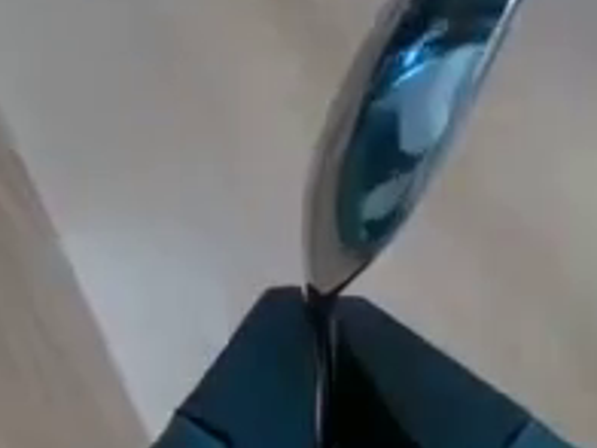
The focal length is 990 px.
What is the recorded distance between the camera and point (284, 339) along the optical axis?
0.090 meters

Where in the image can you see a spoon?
(437,71)

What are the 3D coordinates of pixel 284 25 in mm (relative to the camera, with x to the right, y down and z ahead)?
(-3, -41, 202)

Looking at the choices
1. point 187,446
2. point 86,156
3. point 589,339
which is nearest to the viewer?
point 187,446

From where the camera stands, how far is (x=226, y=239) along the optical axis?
0.601 ft

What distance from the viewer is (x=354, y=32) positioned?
199 mm

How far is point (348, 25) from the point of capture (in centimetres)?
20.0

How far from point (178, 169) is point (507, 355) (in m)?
0.070

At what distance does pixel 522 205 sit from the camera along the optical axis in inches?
7.03

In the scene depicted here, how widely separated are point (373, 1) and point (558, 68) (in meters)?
0.040

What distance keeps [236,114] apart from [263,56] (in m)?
0.014

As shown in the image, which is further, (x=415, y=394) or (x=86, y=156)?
(x=86, y=156)

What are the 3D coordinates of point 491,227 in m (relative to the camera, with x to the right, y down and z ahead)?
(0.034, 0.000, 0.178)

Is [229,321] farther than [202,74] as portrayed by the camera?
No

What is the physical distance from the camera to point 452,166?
184mm

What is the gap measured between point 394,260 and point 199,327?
0.120 feet

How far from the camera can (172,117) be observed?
0.644ft

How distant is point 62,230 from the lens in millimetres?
189
